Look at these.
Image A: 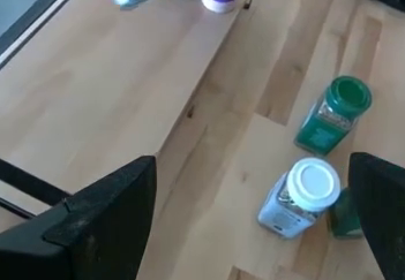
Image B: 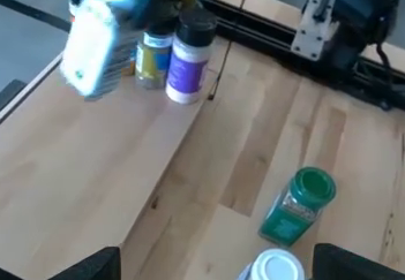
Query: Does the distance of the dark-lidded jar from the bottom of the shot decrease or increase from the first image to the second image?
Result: decrease
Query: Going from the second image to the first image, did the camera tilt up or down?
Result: down
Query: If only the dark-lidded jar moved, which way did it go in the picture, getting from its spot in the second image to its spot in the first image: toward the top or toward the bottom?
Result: toward the top
